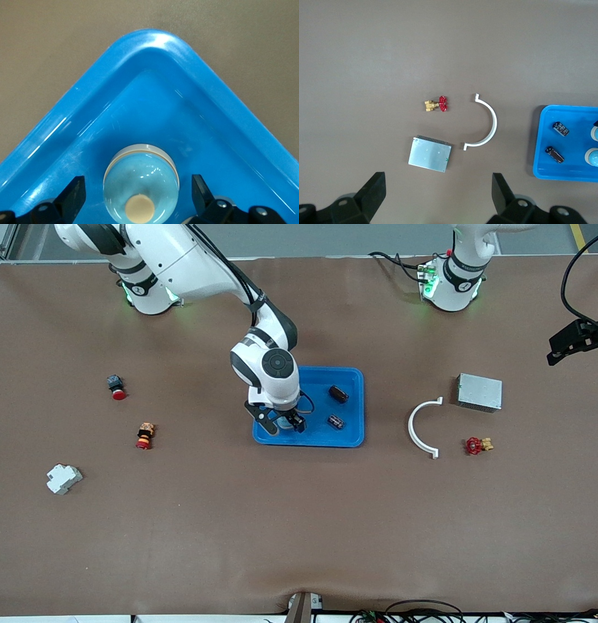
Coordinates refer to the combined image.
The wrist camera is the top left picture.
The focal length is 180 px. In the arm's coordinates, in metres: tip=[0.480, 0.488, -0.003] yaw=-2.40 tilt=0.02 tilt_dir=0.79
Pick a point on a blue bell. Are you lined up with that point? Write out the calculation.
Blue bell: at (140, 188)
Spot straight below the gripper: (138, 178)
Error right in the picture ≈ 0.005 m
Error up in the picture ≈ 0.014 m (measured in the arm's xy plane; from this camera angle, the point appears below the landing spot)
Picture right, in the arm's axes = (cos(yaw), sin(yaw)) = (cos(-2.40), sin(-2.40)) = (-0.737, -0.675)
Picture up, in the arm's axes = (-sin(yaw), cos(yaw)) = (0.675, -0.737)
Move = error right · picture right + error up · picture up = 0.005 · (-0.737, -0.675) + 0.014 · (0.675, -0.737) = (0.006, -0.014) m
New position = tip + move = (0.480, 0.488) + (0.006, -0.014) = (0.486, 0.474) m
Length of the move = √(0.006² + (-0.014)²) = 0.015 m
Lined up (within 0.02 m)? 0.015 < 0.02, so yes
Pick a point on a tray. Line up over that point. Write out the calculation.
Tray: at (154, 44)
Spot straight below the gripper: (138, 178)
Error right in the picture ≈ 0.016 m
Error up in the picture ≈ 0.108 m
Picture right, in the arm's axes = (cos(yaw), sin(yaw)) = (cos(-2.40), sin(-2.40)) = (-0.737, -0.675)
Picture up, in the arm's axes = (-sin(yaw), cos(yaw)) = (0.675, -0.737)
Move = error right · picture right + error up · picture up = 0.016 · (-0.737, -0.675) + 0.108 · (0.675, -0.737) = (0.061, -0.090) m
New position = tip + move = (0.480, 0.488) + (0.061, -0.090) = (0.541, 0.398) m
Length of the move = √(0.061² + (-0.090)²) = 0.109 m
Lined up to begin with (within 0.02 m)? 0.109 ≥ 0.02, so no
